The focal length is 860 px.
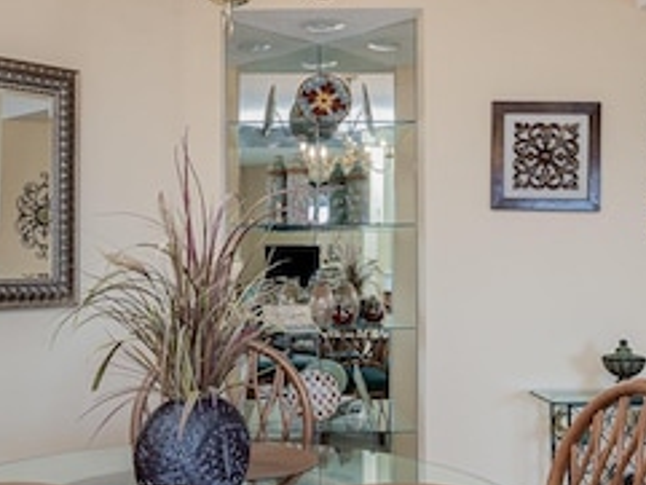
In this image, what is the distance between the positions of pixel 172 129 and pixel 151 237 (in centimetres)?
43

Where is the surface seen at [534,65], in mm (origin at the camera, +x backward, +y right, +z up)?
(-3462, 831, 699)

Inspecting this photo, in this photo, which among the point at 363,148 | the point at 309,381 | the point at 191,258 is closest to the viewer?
the point at 191,258

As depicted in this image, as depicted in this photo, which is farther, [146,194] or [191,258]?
[146,194]

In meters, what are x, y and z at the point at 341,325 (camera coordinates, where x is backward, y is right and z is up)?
(-3.53, 0.07, -0.34)

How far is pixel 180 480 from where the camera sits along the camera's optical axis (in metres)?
1.64

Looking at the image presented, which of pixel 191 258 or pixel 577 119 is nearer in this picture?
pixel 191 258

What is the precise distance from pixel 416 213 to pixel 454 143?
0.32m

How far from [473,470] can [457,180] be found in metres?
1.13

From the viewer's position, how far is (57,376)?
2970 millimetres

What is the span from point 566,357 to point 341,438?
964 mm

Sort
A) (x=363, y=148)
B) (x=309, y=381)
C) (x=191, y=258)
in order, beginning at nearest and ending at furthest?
(x=191, y=258), (x=309, y=381), (x=363, y=148)

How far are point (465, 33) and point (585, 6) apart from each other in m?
0.48

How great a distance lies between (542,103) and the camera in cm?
345

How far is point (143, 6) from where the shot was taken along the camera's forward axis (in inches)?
128

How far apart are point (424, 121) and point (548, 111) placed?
0.48 meters

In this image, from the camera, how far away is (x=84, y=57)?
307cm

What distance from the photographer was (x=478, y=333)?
135 inches

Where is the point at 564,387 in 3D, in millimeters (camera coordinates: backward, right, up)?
(-3429, 943, -572)

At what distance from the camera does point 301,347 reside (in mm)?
3562

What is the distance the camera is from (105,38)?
10.3ft

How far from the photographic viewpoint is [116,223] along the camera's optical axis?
10.3 ft

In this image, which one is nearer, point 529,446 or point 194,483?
point 194,483
